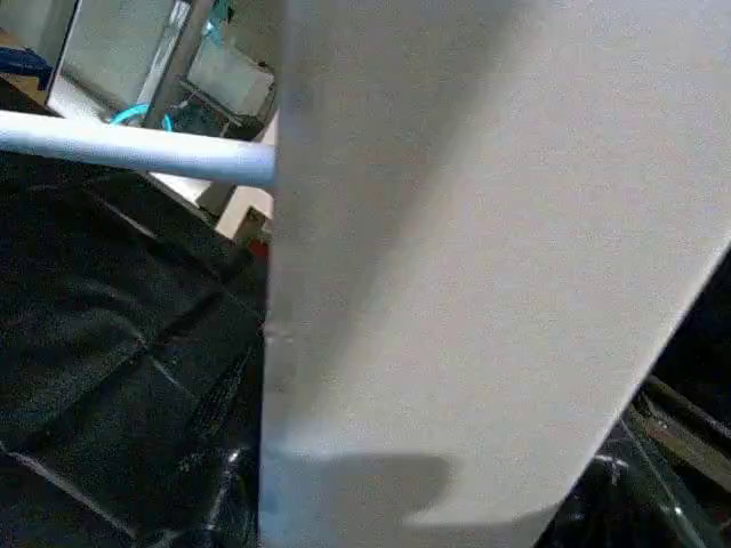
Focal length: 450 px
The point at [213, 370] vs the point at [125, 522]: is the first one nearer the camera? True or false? False.
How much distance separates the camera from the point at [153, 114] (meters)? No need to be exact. 1.64 meters.
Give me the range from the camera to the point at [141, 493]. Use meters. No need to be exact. 0.27 meters.
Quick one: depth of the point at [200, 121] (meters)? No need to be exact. 2.12 meters.
